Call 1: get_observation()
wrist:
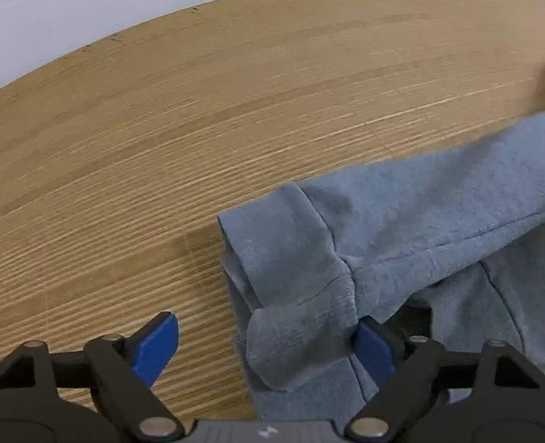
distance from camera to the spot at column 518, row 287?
190 mm

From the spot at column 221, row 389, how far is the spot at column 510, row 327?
184 mm

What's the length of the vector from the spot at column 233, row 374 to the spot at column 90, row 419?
169 mm

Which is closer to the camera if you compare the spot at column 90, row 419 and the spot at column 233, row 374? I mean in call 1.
the spot at column 90, row 419

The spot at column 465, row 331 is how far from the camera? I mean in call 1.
183 mm

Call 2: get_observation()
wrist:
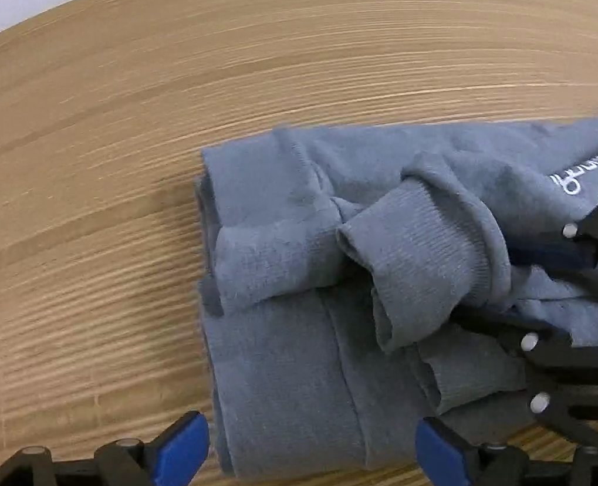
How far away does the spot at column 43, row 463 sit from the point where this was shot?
76 mm

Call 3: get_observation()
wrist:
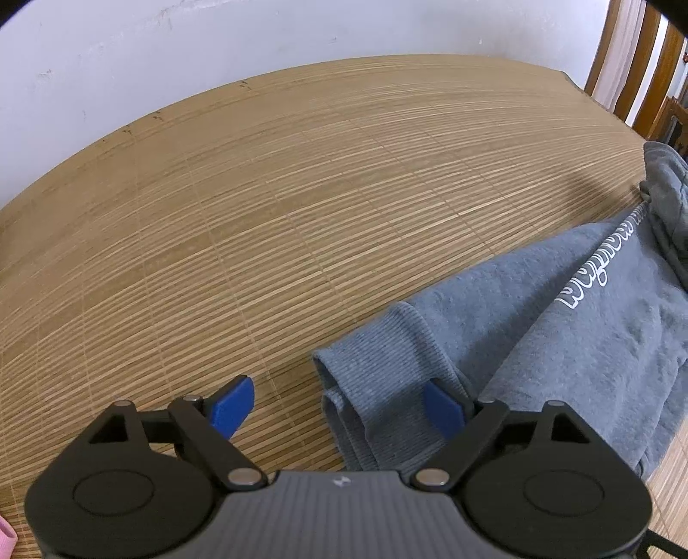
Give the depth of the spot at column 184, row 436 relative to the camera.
74 mm

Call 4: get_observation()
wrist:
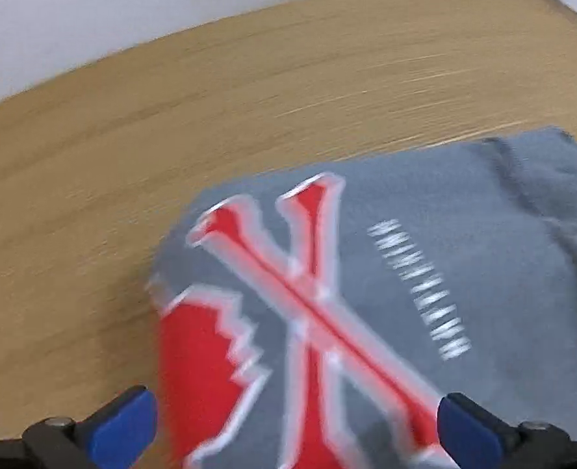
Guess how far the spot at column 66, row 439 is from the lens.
83 mm

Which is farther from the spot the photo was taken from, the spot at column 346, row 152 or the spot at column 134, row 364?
the spot at column 346, row 152

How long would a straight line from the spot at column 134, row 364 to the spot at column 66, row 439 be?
193 mm

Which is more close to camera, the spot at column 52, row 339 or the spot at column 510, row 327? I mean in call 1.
the spot at column 510, row 327

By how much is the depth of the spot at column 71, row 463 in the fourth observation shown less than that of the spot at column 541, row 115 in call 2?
255 mm

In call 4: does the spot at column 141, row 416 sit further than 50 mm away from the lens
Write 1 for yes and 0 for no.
1

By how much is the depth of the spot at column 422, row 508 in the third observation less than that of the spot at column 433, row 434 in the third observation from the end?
59 mm

